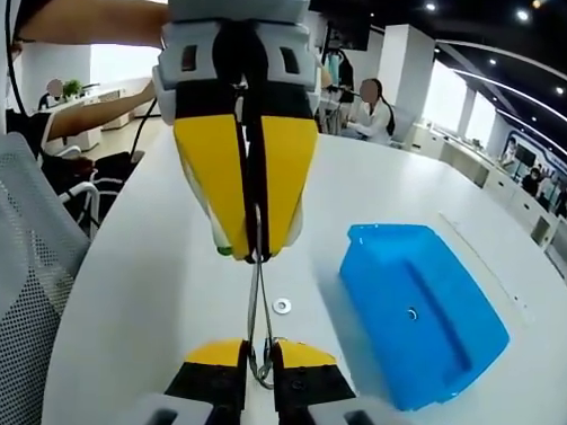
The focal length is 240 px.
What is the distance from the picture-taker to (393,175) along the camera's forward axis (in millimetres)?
535

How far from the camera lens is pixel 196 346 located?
142mm

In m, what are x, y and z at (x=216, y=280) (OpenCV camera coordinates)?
(-0.058, 0.059, 0.198)

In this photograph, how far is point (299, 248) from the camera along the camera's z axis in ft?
0.832

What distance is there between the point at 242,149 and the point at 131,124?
173.31 inches

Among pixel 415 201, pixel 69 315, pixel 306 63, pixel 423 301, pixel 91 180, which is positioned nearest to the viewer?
pixel 306 63

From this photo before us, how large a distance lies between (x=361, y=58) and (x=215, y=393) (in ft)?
15.722

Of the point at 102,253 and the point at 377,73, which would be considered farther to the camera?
the point at 377,73

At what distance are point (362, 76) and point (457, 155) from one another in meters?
2.298

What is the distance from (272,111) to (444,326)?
0.251 meters

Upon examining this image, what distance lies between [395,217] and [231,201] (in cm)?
35.0

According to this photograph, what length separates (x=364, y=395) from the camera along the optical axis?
5.04 inches

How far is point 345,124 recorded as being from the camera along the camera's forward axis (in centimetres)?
207.4

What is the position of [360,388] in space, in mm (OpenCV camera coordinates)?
(60, 125, 133)

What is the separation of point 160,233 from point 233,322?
13.3 centimetres

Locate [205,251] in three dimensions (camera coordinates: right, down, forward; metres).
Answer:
(-0.077, 0.039, 0.225)

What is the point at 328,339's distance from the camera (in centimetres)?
16.7

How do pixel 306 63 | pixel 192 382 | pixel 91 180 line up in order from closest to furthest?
pixel 192 382, pixel 306 63, pixel 91 180

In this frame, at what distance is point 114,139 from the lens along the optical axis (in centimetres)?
262.3

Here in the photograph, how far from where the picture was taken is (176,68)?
0.262 feet

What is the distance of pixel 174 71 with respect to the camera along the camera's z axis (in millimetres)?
79

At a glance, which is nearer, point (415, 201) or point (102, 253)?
point (102, 253)

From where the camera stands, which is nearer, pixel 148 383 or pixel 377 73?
pixel 148 383
